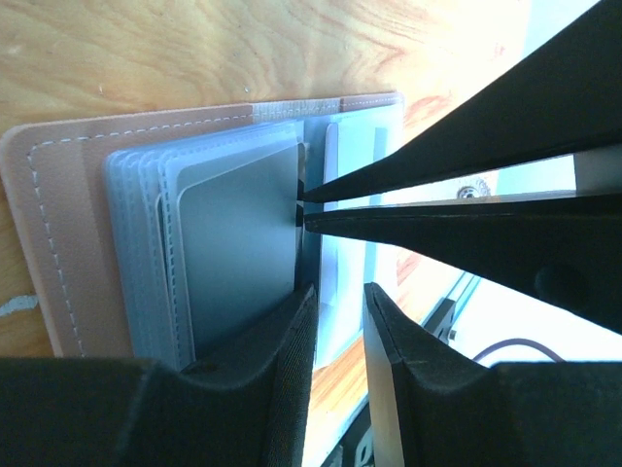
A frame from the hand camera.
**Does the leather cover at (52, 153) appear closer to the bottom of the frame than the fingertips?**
No.

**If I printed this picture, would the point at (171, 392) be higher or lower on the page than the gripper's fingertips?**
In the picture, the point at (171, 392) appears lower than the gripper's fingertips.

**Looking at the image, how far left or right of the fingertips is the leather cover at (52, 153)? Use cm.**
Looks like 4.8 centimetres left.

